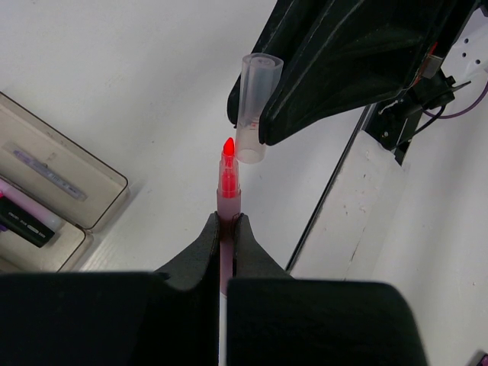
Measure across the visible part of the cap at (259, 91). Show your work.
Physical size ~ 4.1 cm
Edges: (253, 163), (263, 53)
Size in pixels = sqrt((263 - 253)**2 + (163 - 53)**2) = 110 px
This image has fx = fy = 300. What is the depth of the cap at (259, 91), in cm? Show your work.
Distance from the camera = focal length * physical size / size in pixels = 300 * 4.1 / 110 = 11.2 cm
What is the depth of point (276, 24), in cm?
10.4
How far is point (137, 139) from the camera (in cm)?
44.9
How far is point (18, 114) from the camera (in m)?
0.406
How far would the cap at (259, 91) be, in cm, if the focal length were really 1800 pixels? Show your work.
Distance from the camera = focal length * physical size / size in pixels = 1800 * 4.1 / 110 = 67.1 cm
